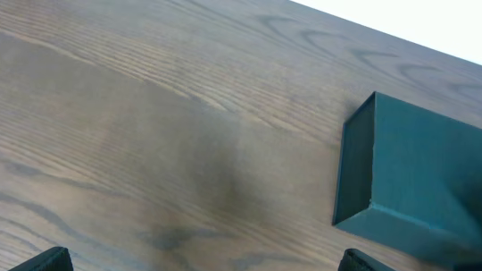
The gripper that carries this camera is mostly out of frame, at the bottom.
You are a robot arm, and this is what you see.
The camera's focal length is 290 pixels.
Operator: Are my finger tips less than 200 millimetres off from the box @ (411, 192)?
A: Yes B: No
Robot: B: No
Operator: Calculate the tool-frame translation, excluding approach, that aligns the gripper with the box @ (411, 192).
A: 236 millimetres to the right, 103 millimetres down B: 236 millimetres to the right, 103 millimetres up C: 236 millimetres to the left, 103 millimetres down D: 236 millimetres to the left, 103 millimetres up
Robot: A: 236 millimetres to the right, 103 millimetres down
